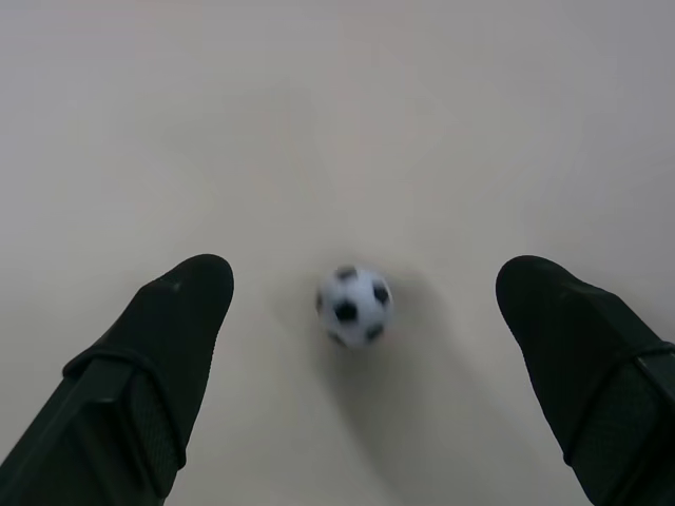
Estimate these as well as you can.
Q: If I'm looking through this camera, how far away is the soccer ball at (355, 306)?
A: 12.0 cm.
Q: Tell me the distance from the viewpoint to pixel (339, 356).
A: 12.0 cm.
Q: Which is at less depth: pixel (432, 298) or pixel (132, 370)?
A: Pixel (132, 370).
Q: How much greater is the camera distance to pixel (550, 261) than to pixel (111, 354)?
A: 2.9 cm.
Q: What depth does the camera see pixel (354, 381) at?
A: 11.6 cm.
Q: I want to know how far pixel (336, 316) is from the camera.
A: 12.1 cm.
Q: Give an estimate of the distance between the soccer ball at (355, 306) and pixel (432, 298).
A: 2.3 cm.
